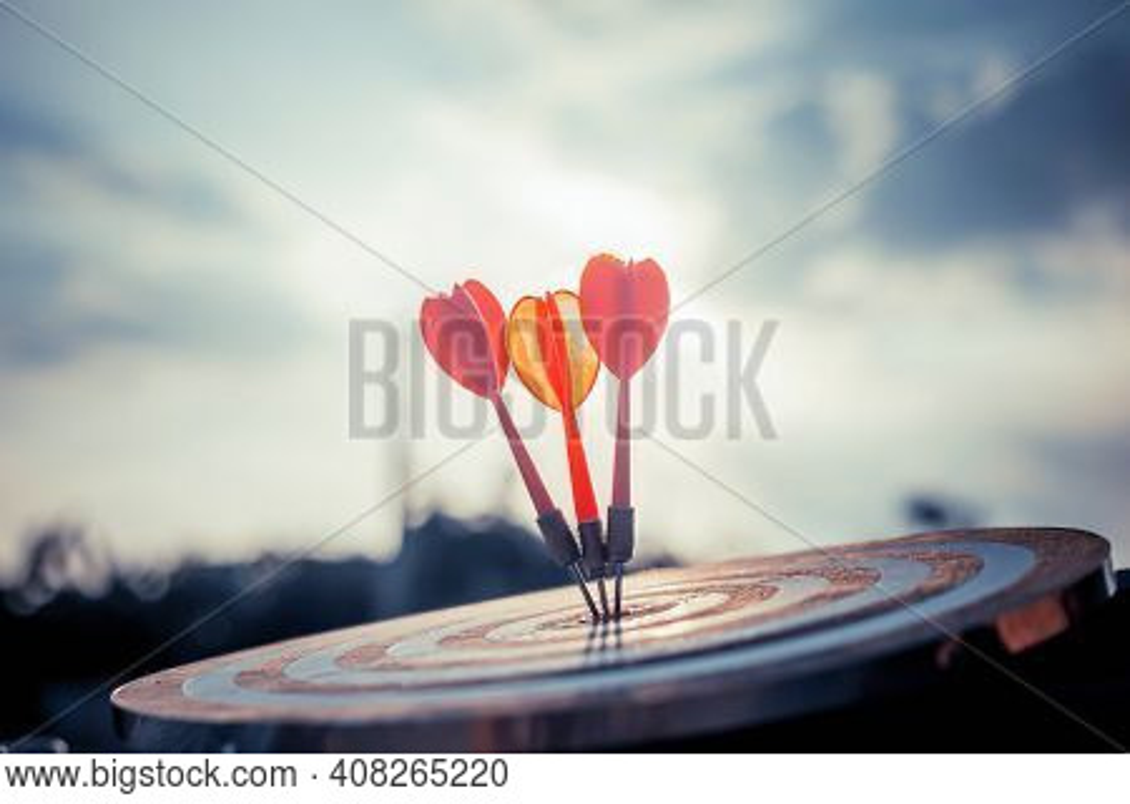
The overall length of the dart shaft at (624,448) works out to 5.4 cm.
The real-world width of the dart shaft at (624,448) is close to 0.6 cm.
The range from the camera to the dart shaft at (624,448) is 64.2 cm.
